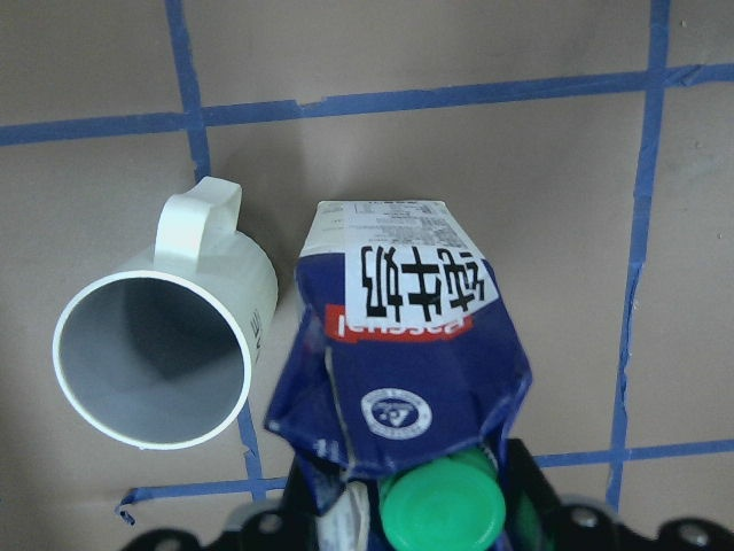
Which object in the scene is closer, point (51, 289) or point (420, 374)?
point (420, 374)

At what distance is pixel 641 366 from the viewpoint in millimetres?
338

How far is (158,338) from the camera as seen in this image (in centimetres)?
29.2

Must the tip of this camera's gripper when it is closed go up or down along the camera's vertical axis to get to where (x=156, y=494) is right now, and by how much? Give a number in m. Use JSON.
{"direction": "down", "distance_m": 0.092}

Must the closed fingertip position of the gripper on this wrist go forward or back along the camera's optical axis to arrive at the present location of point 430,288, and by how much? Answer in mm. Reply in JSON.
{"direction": "forward", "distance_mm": 25}

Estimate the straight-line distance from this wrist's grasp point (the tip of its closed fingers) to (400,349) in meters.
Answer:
0.04

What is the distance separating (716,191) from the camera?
301mm

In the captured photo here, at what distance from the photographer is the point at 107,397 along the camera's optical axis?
24.3cm

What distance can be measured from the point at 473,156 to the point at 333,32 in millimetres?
97

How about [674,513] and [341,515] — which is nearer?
[341,515]

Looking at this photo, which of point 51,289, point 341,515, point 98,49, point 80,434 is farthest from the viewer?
point 80,434

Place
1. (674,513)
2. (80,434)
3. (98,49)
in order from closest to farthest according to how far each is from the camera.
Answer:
(98,49)
(80,434)
(674,513)

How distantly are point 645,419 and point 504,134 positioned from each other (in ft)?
0.70

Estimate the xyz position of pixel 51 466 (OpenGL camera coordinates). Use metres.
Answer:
(-0.214, -0.129, -0.350)

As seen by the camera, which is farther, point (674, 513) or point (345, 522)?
point (674, 513)

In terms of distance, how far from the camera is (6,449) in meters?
0.34

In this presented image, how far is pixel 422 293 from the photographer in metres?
0.18

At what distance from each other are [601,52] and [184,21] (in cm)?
21.4

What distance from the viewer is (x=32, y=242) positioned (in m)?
0.30

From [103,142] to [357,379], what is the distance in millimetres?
216

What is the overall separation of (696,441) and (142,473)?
37.5cm

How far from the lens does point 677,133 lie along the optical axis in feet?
0.95

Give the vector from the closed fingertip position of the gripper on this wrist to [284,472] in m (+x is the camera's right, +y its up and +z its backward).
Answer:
(-0.071, -0.075, -0.198)

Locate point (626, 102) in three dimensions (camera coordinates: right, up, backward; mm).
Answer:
(136, 91, -284)

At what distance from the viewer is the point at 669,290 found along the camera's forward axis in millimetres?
321

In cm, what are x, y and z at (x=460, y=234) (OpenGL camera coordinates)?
(3.7, 1.6, -23.0)

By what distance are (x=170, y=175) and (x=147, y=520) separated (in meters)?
0.24
